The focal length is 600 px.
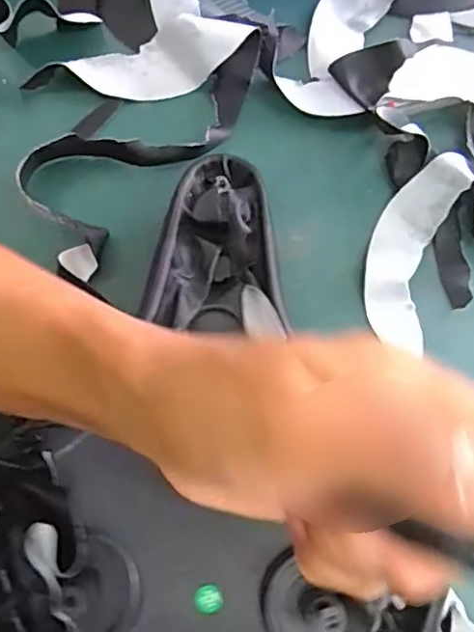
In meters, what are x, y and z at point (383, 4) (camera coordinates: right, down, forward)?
(0.094, -0.204, 0.368)

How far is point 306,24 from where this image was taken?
368 millimetres

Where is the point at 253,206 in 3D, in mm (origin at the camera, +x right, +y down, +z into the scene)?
(8, -58, 295)

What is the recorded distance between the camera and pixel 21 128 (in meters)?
0.343

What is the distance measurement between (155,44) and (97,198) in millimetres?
105

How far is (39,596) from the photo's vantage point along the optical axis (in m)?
0.236

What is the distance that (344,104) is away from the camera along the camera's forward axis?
346 millimetres

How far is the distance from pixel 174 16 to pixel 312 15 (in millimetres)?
90

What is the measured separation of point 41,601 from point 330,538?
0.128 meters

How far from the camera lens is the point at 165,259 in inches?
10.86

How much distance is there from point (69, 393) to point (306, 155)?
8.60 inches

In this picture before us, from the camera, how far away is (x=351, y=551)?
0.164 metres

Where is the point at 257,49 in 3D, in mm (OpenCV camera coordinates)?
(12, -167, 352)

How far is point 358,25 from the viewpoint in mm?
367

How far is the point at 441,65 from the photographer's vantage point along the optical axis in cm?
34.7

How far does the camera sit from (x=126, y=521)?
0.863ft
